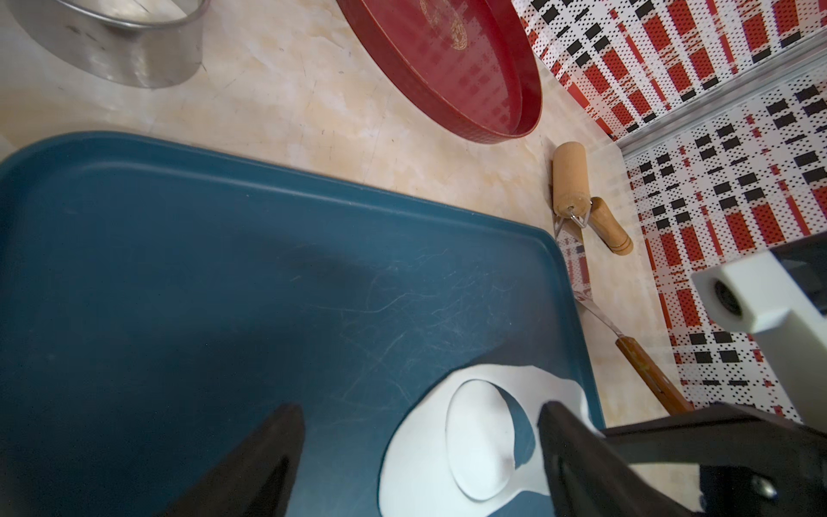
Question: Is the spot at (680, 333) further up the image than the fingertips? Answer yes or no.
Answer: Yes.

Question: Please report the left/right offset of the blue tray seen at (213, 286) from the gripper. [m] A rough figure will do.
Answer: About 0.09m left, I think.

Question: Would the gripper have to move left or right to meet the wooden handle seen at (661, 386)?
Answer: Right, no doubt.

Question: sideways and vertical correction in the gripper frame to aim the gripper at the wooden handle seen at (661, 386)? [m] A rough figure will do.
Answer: Shift 0.22m right and 0.12m down.

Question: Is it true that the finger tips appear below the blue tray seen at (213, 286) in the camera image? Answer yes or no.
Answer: Yes.

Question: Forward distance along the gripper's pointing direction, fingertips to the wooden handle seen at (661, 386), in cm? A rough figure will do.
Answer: Roughly 12cm.

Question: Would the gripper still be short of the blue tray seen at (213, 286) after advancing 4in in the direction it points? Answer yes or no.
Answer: no

